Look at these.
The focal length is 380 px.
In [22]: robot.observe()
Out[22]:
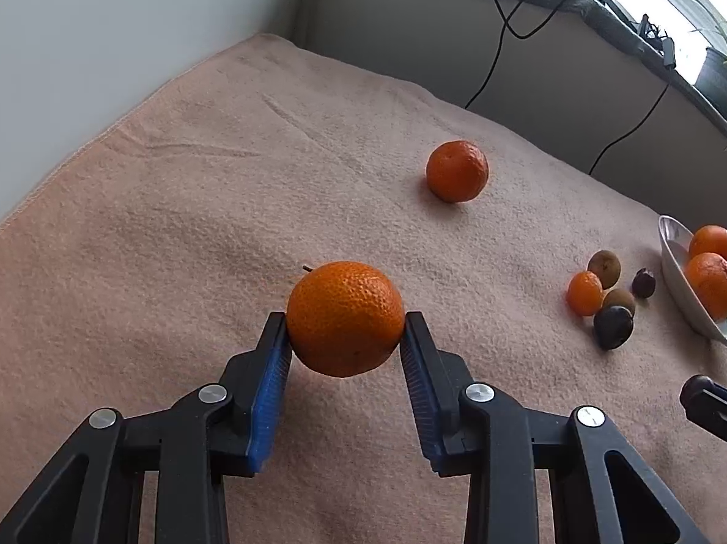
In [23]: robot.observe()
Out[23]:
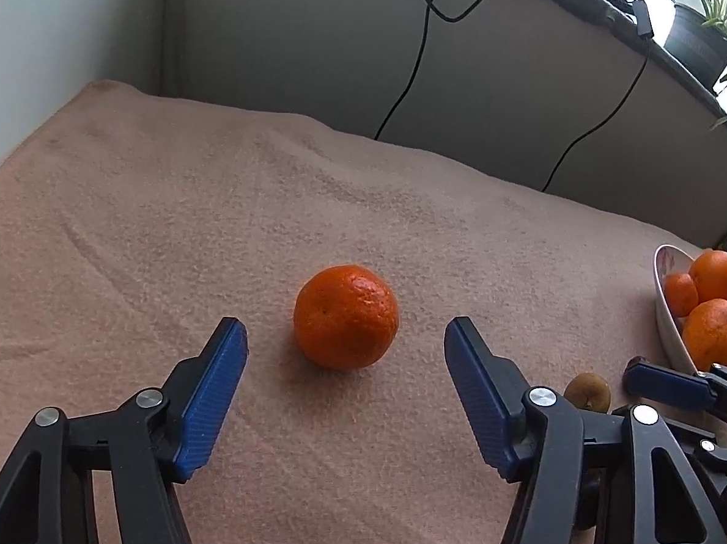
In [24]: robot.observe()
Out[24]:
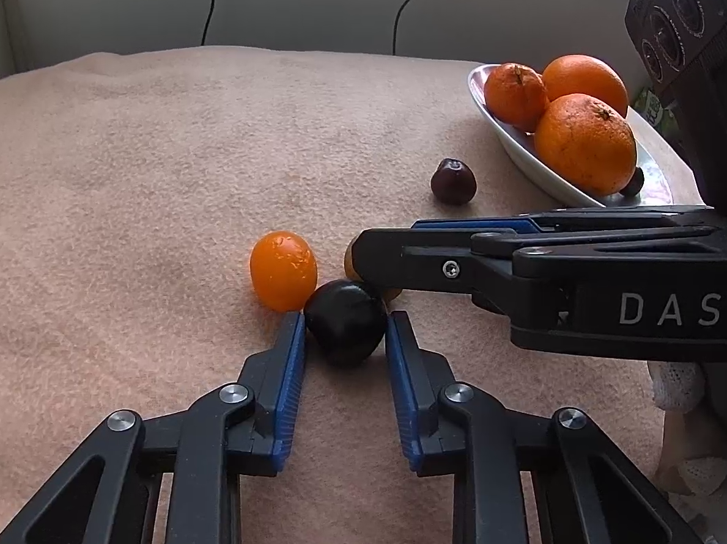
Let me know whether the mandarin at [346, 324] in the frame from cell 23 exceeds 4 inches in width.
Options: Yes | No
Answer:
No
